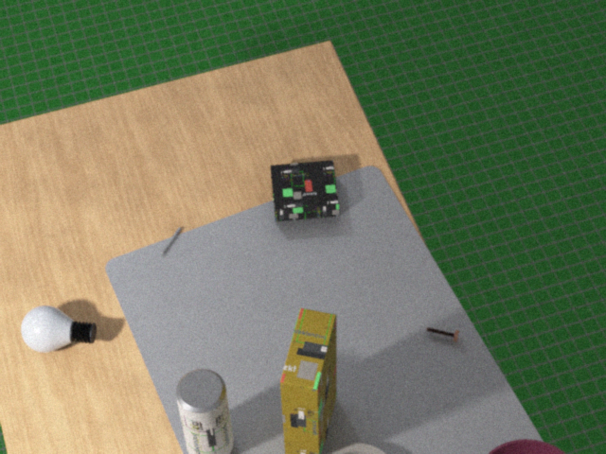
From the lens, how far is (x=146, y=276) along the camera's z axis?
1.64m

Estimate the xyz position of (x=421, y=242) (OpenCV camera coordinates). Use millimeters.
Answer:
(149, 20, 1656)

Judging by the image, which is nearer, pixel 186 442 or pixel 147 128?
pixel 186 442

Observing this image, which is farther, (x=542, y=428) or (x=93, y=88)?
(x=93, y=88)

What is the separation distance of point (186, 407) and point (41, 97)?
1.71 meters

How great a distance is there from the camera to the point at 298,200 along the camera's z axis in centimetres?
166.4

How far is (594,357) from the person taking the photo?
2.54 metres

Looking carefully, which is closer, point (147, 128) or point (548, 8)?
point (147, 128)

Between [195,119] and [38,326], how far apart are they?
0.39 meters

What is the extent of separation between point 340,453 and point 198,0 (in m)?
1.85

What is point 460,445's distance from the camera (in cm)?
149.5

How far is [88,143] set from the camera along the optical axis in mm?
1761

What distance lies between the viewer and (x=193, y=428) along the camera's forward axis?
1414mm

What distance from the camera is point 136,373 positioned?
1558mm

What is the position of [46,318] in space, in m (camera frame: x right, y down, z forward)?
(-0.298, 0.106, 1.540)

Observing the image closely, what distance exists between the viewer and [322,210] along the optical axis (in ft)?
5.47

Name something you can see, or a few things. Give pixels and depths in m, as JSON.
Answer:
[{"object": "box", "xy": [304, 190], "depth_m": 1.672}]

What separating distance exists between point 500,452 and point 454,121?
4.977 feet
